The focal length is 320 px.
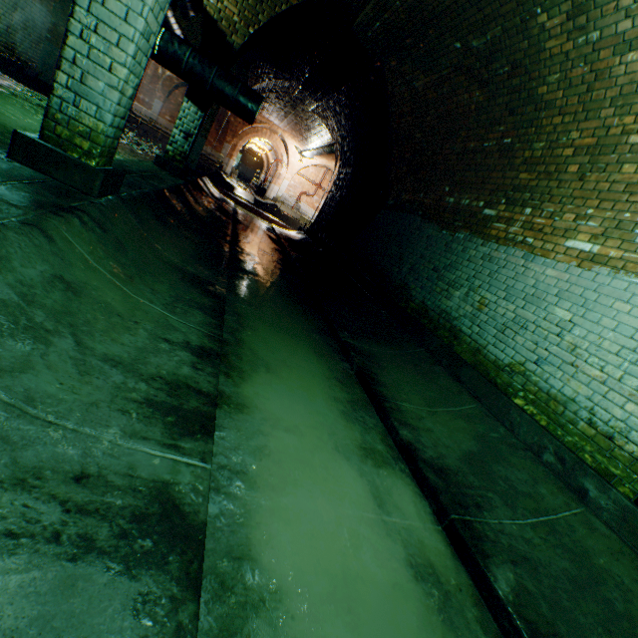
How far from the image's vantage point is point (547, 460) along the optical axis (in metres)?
2.96

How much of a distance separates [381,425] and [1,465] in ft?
8.59

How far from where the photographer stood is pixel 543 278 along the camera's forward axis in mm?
3775

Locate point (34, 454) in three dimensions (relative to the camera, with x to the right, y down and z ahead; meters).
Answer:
(-0.96, 0.46, 1.08)

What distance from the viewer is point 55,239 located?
6.27 feet

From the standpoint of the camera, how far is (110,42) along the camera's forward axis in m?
2.46

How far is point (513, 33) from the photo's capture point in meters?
4.19

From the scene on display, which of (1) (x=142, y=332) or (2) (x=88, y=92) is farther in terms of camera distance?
(2) (x=88, y=92)

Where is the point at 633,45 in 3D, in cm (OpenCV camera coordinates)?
(310, -270, 314)

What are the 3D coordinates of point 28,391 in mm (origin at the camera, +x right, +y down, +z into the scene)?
(-1108, 275, 1216)

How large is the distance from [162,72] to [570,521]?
1120 inches

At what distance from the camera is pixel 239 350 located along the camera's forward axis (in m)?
2.83

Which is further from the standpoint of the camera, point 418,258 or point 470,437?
point 418,258

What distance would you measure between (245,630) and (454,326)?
433 centimetres

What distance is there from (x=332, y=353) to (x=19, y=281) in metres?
3.02

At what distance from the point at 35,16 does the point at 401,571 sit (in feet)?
46.2

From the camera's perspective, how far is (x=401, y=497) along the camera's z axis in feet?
7.28

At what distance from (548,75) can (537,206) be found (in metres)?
1.61

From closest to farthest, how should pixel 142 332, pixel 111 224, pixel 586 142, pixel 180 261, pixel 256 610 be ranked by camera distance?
pixel 256 610, pixel 142 332, pixel 111 224, pixel 180 261, pixel 586 142

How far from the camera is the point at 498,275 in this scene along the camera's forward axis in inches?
171

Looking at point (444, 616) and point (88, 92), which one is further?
point (88, 92)

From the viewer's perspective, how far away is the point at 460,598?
1.73 metres

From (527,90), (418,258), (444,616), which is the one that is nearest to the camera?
(444,616)
